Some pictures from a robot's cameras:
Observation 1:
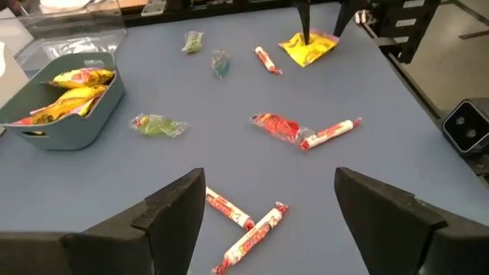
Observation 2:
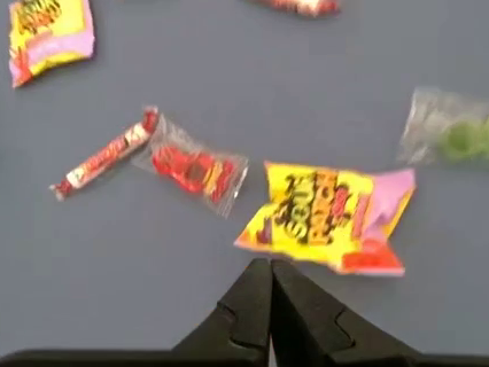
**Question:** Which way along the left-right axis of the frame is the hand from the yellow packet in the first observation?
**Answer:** Right.

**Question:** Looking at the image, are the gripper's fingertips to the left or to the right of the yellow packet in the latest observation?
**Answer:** Right.

